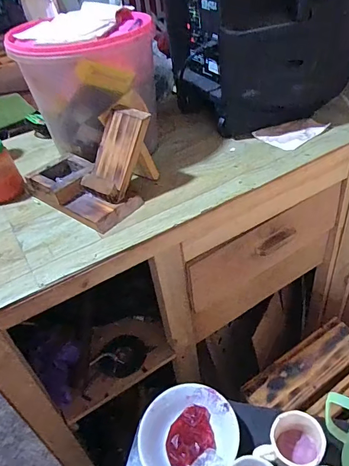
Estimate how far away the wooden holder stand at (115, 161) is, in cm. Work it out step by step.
Edge pixels: (33, 196), (145, 103)
Real size: about 25.6 cm
Size in pixels = sqrt((145 - 33)^2 + (196 - 103)^2) = 146 px
Focal length: about 380 px
Depth = focal length * real size / size in pixels = 380 * 25.6 / 146 = 66.6 cm
